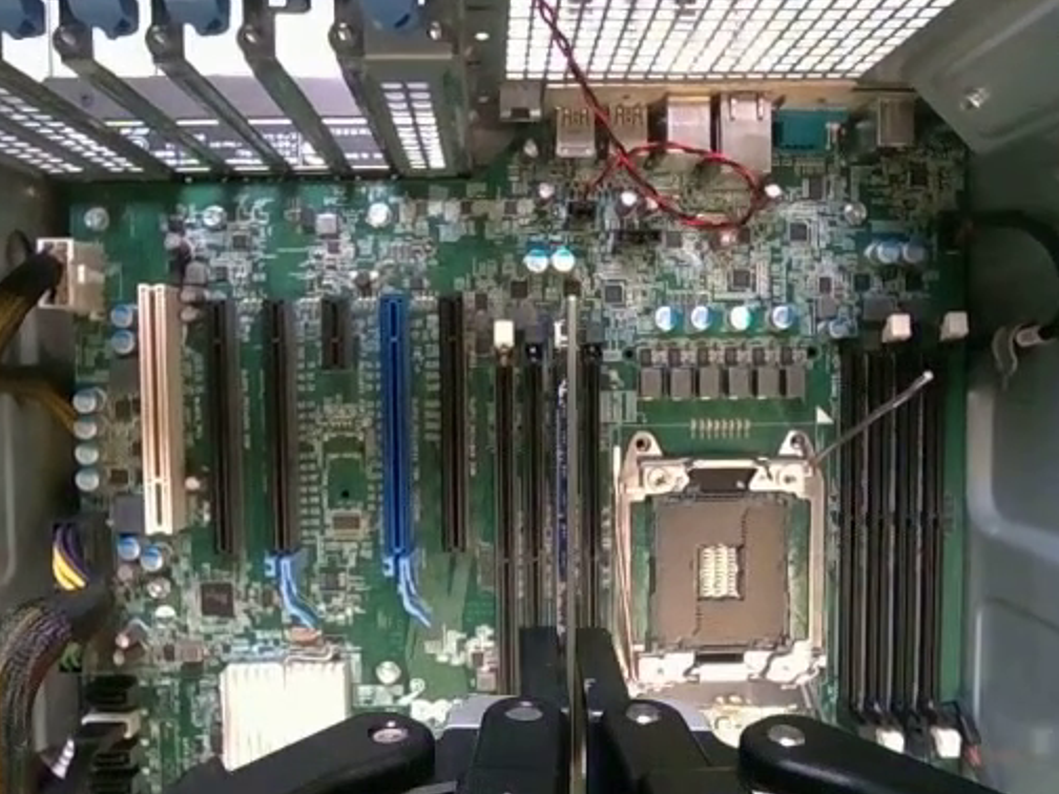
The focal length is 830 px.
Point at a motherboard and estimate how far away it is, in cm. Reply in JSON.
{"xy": [402, 425], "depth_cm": 29.3}
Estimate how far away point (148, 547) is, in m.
0.296
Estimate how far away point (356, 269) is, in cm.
29.6
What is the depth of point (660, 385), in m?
0.292
